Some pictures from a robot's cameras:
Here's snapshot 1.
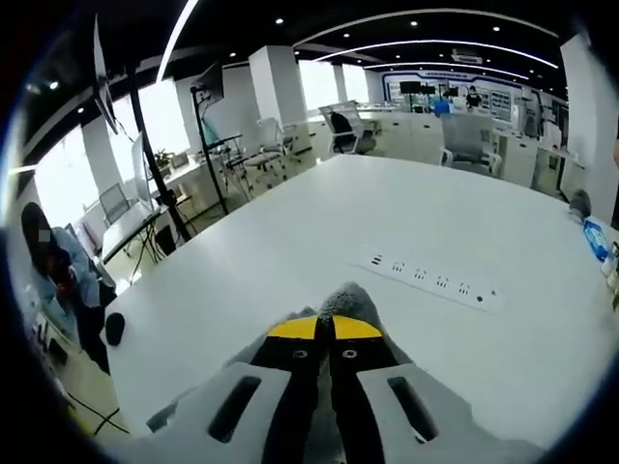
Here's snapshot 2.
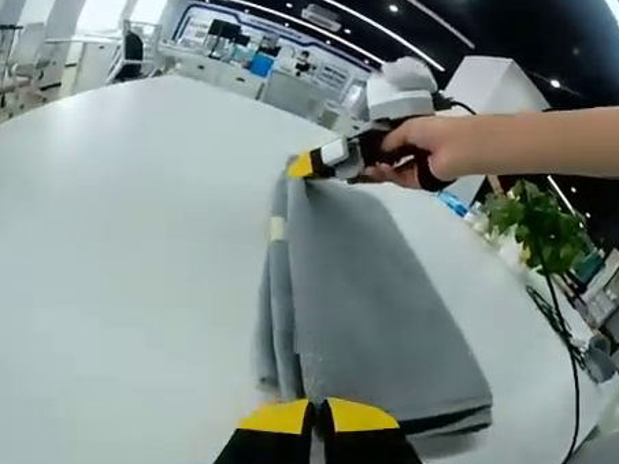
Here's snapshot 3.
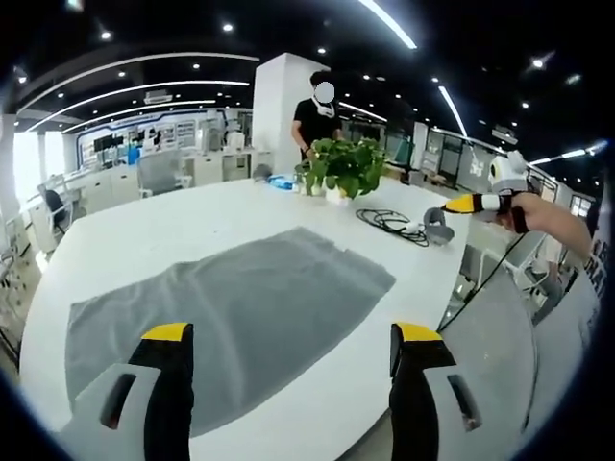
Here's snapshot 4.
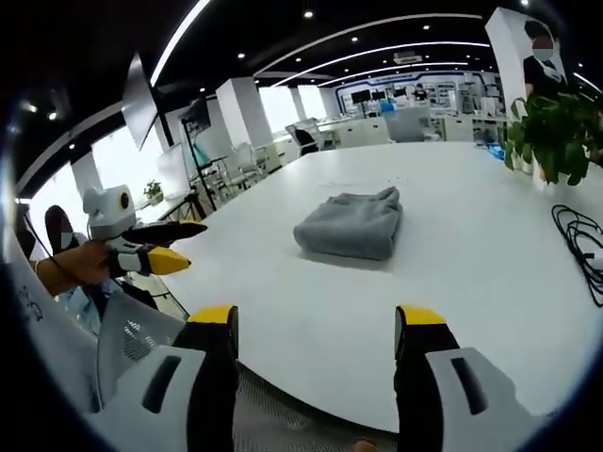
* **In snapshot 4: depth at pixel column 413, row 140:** 6.8 feet
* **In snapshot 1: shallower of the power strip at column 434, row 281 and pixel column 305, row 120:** the power strip at column 434, row 281
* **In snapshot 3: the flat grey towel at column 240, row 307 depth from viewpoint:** 1.1 feet
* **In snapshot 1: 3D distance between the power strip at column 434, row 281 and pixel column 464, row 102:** 10.3 feet
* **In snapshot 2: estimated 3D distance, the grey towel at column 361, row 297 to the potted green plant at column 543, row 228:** 2.5 feet
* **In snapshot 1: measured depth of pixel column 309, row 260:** 1.3 feet
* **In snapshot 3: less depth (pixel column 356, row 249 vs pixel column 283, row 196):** pixel column 356, row 249
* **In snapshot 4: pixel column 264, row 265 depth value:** 1.3 feet
